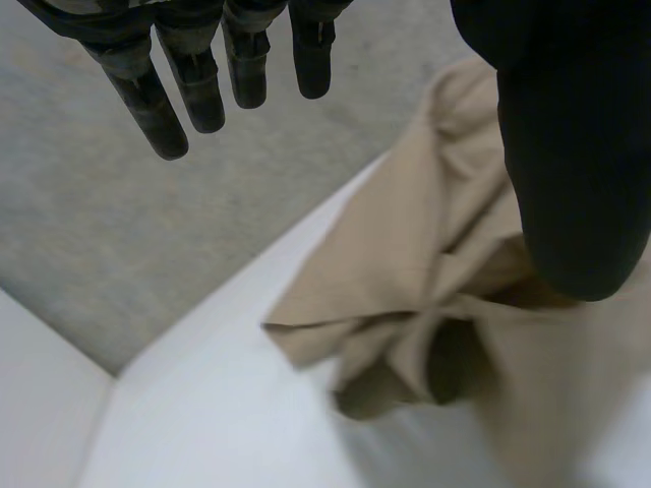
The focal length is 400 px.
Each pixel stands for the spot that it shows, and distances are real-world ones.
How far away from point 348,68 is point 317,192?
0.716 ft

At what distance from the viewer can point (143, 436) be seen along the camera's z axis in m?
0.450

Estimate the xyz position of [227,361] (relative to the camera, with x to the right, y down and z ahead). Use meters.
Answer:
(-0.115, 0.133, 0.463)

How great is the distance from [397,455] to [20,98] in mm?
667

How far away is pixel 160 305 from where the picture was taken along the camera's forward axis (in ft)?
2.260

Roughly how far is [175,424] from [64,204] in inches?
15.64

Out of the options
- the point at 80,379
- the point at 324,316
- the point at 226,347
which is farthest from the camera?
the point at 80,379

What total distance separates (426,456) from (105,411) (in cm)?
55.2

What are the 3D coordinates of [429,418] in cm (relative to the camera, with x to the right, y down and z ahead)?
(6.2, 10.4, 24.0)

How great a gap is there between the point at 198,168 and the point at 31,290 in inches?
12.82

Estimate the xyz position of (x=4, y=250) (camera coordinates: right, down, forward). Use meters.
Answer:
(-0.489, 0.005, 0.601)

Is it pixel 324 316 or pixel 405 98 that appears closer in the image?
pixel 324 316

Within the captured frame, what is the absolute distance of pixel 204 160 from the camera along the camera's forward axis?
0.652m

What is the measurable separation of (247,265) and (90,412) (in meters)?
0.320

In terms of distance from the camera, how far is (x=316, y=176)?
0.712 meters

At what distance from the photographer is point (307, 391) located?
0.329 meters

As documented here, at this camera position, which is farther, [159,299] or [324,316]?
[159,299]

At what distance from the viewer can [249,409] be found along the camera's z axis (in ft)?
1.185

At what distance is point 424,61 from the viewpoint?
716 mm

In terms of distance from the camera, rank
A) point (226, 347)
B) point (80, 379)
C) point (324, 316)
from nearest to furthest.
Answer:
point (324, 316), point (226, 347), point (80, 379)

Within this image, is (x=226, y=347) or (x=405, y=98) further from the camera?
(x=405, y=98)

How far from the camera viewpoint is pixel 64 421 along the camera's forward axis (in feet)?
1.719

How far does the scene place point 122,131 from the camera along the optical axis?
60.8 cm
